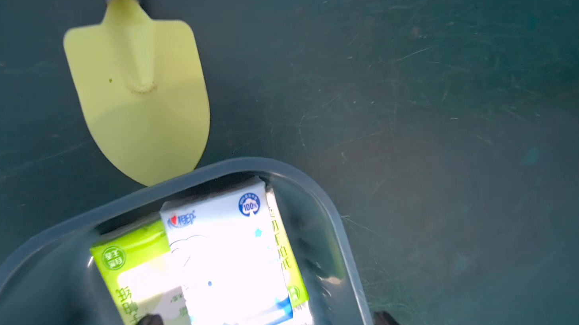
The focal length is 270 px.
Operator: Sweeping your eyes across this photo in one direction, from which side, left or right, should you start so that the blue cartoon packet at pixel (224, 256) is seen before the yellow-green toy trowel?
a. right
b. left
Robot: a
Operator: To push the yellow-green toy trowel away from the blue cartoon packet at pixel (224, 256), which side of the yellow-green toy trowel does my hand go on, left or right, from the camera's view?
a. left
b. right
Robot: b
Operator: If this photo were flipped upside down, would the blue cartoon packet at pixel (224, 256) appear above the yellow-green toy trowel?
a. no
b. yes
Robot: b
Operator: Scanning this photo from bottom to top, which of the yellow-green toy trowel or the blue cartoon packet at pixel (224, 256) do you reach last?
a. the yellow-green toy trowel
b. the blue cartoon packet
Robot: a
